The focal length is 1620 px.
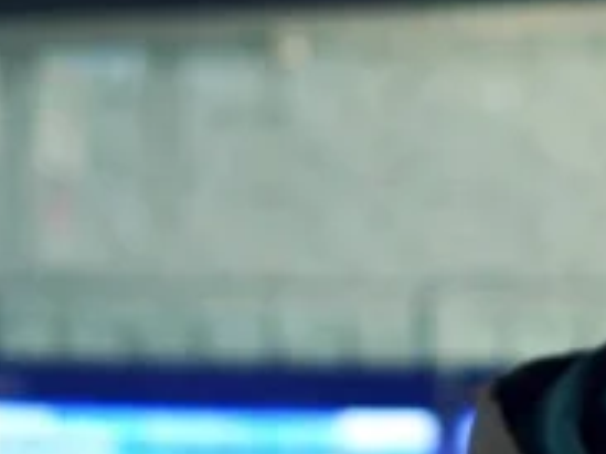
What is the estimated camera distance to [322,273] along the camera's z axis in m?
7.96

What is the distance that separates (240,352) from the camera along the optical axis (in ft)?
24.0

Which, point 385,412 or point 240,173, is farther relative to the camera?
point 240,173

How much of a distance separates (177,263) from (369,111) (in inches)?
48.4

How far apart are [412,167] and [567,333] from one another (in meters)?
1.61

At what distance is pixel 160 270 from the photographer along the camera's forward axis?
820cm

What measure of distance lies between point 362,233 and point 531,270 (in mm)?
853

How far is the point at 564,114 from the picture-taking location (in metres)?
7.57

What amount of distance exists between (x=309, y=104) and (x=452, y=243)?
0.98 meters

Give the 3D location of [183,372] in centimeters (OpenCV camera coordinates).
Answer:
(-35, 43, 498)

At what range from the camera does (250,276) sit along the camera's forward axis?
7.97 meters

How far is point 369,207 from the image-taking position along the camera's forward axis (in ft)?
26.1

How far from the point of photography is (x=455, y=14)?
6.97 metres

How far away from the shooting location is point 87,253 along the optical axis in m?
8.39

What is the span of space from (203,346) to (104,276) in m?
1.06

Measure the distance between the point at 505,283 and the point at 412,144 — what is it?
0.90 meters

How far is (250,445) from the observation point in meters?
4.92

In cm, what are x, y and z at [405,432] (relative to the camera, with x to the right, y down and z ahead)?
(30, 59, 471)

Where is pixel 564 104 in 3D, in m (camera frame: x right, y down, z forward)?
(1.23, -0.57, 7.55)
